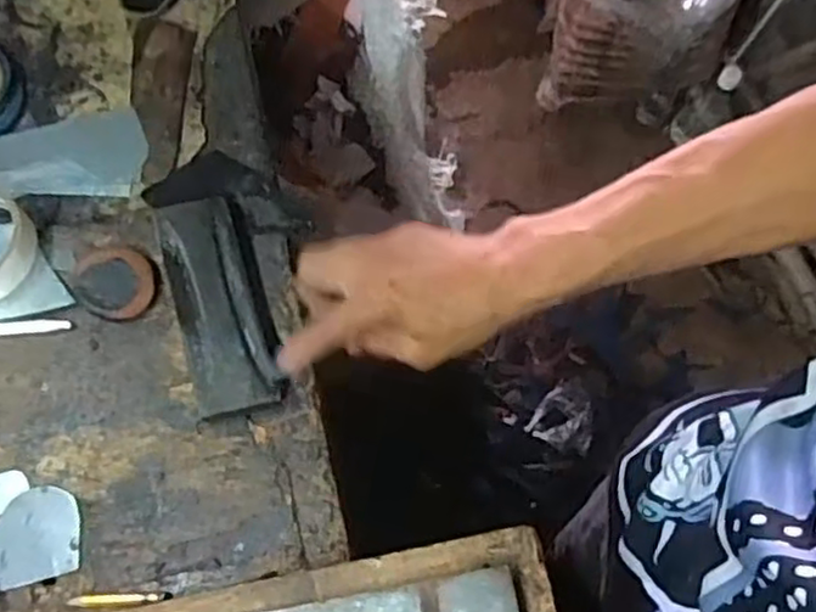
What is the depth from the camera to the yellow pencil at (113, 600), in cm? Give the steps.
Edge pixels: (68, 601), (170, 599)
Real span across the view ≈ 6.2 cm
Apparent span = sqrt((170 - 68)^2 + (601 - 599)^2) = 102 px
Focal length ≈ 810 px
Depth = focal length * real span / apparent span = 810 * 6.2 / 102 = 49.2 cm
